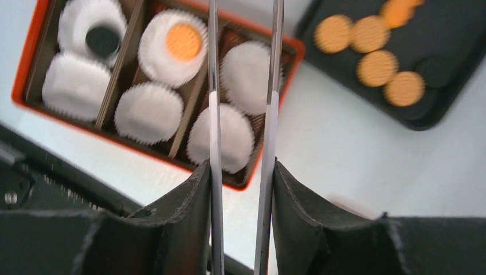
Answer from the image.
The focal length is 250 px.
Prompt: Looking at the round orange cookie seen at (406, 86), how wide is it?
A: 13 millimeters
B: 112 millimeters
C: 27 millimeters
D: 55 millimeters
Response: D

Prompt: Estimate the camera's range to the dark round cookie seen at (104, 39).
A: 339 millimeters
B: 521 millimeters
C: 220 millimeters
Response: A

